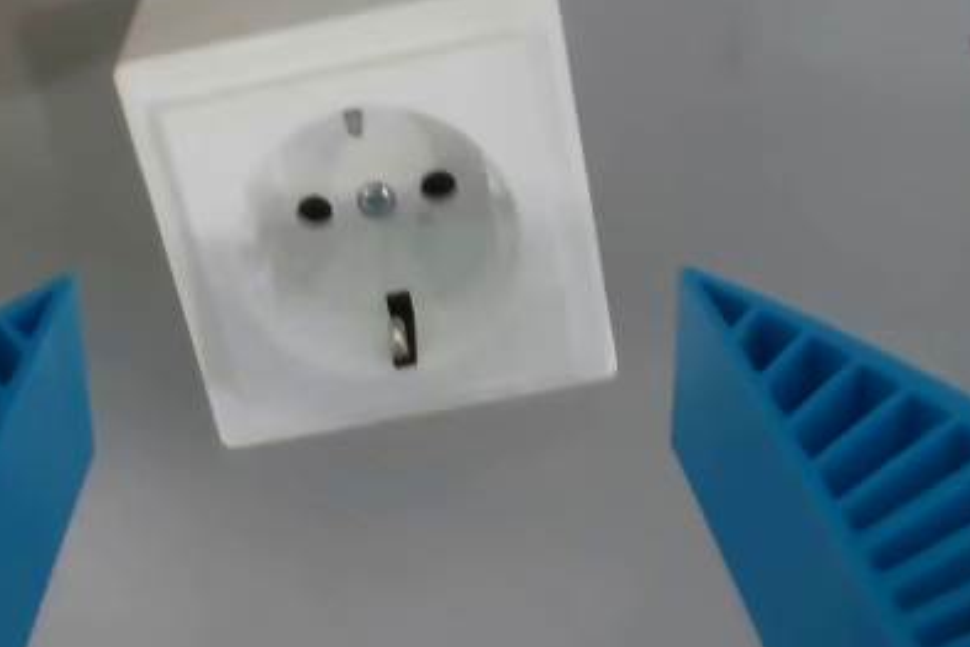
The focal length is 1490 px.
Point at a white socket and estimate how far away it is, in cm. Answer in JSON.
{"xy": [354, 117], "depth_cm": 20.5}
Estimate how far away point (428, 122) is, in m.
0.212
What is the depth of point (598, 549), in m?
0.287
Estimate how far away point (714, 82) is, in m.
0.248
